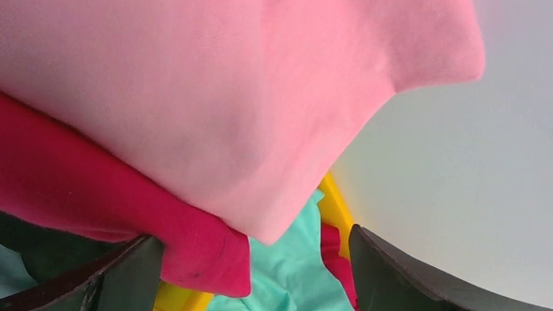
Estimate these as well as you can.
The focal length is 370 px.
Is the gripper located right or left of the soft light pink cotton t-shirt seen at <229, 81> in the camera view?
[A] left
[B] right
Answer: B
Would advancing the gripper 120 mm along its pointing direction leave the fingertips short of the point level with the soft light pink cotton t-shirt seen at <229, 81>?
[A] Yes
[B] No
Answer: B
